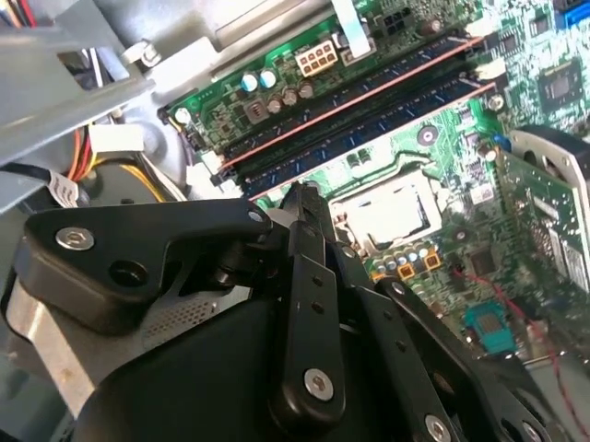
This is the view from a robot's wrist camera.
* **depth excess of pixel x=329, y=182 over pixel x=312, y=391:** 6 inches.
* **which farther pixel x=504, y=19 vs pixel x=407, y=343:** Pixel x=504, y=19.
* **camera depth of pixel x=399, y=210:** 9 inches.
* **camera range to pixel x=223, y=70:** 8 inches.
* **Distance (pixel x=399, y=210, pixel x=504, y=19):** 4 inches.
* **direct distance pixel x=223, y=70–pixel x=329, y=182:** 3 inches.
